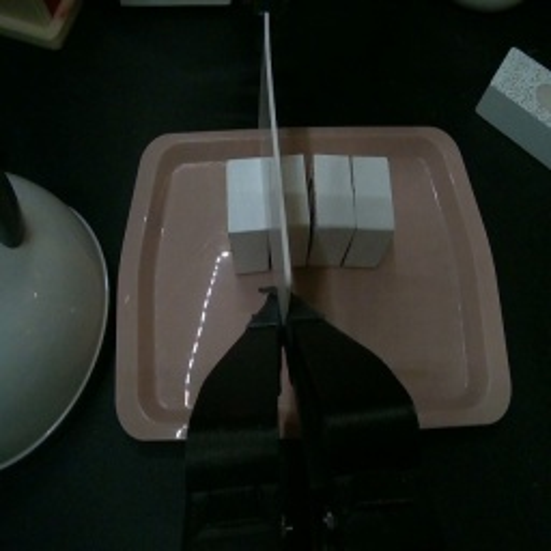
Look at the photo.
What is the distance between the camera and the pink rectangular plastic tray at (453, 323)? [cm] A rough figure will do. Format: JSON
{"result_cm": 20}
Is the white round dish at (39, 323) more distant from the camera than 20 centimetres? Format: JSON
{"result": false}
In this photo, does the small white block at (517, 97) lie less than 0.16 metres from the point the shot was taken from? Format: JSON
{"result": false}
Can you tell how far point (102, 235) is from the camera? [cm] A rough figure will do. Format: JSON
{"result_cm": 21}
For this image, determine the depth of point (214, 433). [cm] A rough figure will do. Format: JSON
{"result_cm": 7}
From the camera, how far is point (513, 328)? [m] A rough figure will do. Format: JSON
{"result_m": 0.20}
